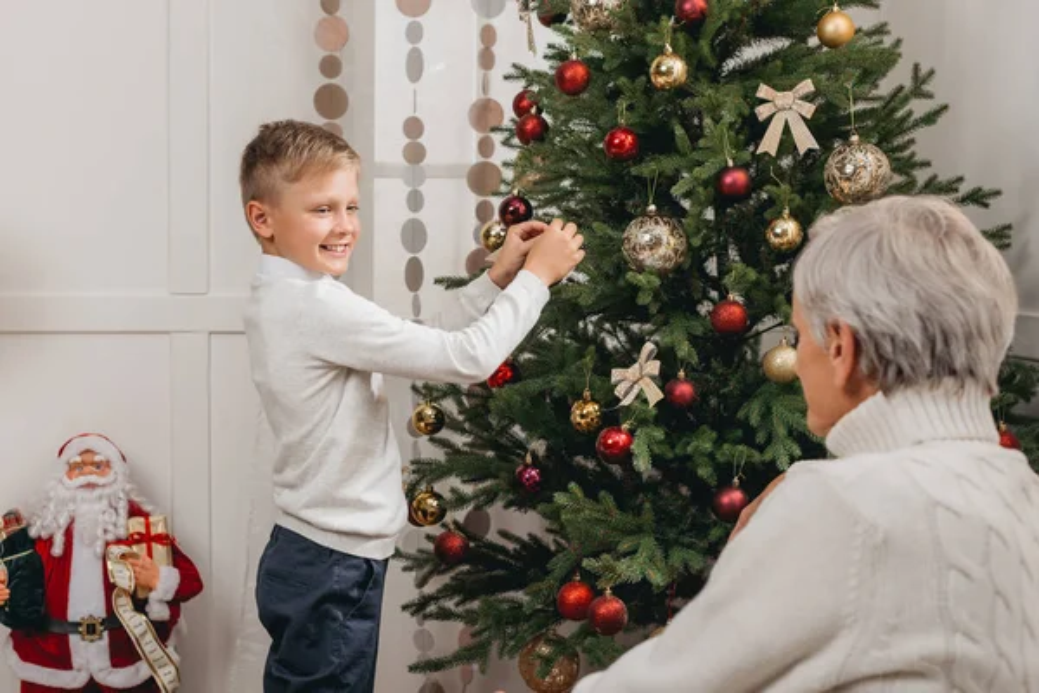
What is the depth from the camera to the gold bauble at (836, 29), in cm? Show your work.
Opposite edges: (849, 15), (820, 43)
True size parallel to the image plane ≈ 7.2 cm
Apparent size = √((849 − 820)² + (43 − 15)²) = 40 px
Focal length ≈ 1150 px
Depth = focal length × true size / apparent size = 1150 × 7.2 / 40 = 207.0 cm
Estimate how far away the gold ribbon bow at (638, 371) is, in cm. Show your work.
Opposite edges: (650, 341), (650, 407)
True size parallel to the image plane ≈ 11.9 cm
Apparent size = 407 − 341 = 66 px
Depth = focal length × true size / apparent size = 1150 × 11.9 / 66 = 207.3 cm
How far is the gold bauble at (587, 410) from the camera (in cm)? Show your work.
Opposite edges: (586, 388), (586, 432)
True size parallel to the image plane ≈ 8.2 cm
Apparent size = 432 − 388 = 44 px
Depth = focal length × true size / apparent size = 1150 × 8.2 / 44 = 214.3 cm
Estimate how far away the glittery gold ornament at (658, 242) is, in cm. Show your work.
Opposite edges: (652, 204), (652, 272)
True size parallel to the image plane ≈ 12.2 cm
Apparent size = 272 − 204 = 68 px
Depth = focal length × true size / apparent size = 1150 × 12.2 / 68 = 206.3 cm
